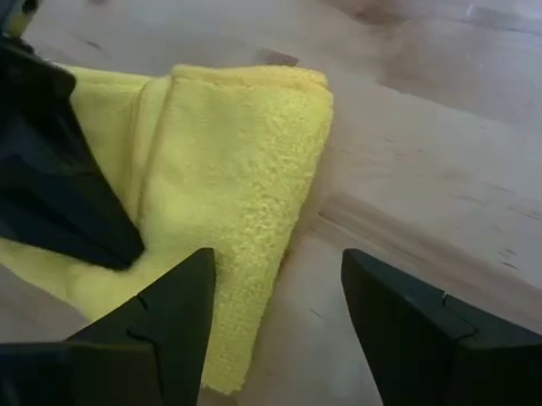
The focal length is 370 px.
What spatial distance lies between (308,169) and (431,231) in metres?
0.04

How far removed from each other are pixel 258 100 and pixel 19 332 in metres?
0.14

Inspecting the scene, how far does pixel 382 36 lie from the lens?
0.15m

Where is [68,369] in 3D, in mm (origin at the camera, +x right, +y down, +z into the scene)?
(-20, 17, 35)

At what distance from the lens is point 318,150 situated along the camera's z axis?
0.12 metres

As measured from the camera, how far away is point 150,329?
61 mm

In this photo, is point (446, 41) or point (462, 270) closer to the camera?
point (462, 270)

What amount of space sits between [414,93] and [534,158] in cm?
4.3

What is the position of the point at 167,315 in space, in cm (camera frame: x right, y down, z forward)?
(-1.9, 2.1, 6.6)

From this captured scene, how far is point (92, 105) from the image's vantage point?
0.502ft

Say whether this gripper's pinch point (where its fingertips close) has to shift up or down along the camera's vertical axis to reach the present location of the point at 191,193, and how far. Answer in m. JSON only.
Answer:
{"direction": "up", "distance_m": 0.022}

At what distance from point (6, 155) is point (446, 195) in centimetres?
13.8

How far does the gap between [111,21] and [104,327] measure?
0.21 meters

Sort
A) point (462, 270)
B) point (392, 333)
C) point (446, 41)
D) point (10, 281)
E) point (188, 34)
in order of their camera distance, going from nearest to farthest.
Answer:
1. point (392, 333)
2. point (462, 270)
3. point (446, 41)
4. point (10, 281)
5. point (188, 34)

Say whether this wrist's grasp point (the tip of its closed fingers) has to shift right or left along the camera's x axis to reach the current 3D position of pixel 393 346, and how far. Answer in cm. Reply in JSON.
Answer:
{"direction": "right", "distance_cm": 2.0}

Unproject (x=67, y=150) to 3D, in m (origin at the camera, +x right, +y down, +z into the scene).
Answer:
(-0.073, -0.019, 0.127)

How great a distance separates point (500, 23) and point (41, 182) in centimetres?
16.7

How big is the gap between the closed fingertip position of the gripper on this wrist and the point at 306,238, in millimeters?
19

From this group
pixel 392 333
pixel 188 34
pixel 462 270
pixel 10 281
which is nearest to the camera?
pixel 392 333

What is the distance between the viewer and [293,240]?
5.03 inches

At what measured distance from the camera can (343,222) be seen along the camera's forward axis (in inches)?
4.90

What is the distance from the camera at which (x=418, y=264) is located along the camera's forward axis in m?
0.11

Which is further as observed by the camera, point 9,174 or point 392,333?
point 9,174

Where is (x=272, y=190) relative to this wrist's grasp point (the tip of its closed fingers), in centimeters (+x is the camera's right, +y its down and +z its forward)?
(-0.5, -2.2, 0.4)

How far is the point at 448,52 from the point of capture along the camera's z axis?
0.447ft

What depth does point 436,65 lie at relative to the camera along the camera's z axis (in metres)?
0.14

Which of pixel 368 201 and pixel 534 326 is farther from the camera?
pixel 368 201
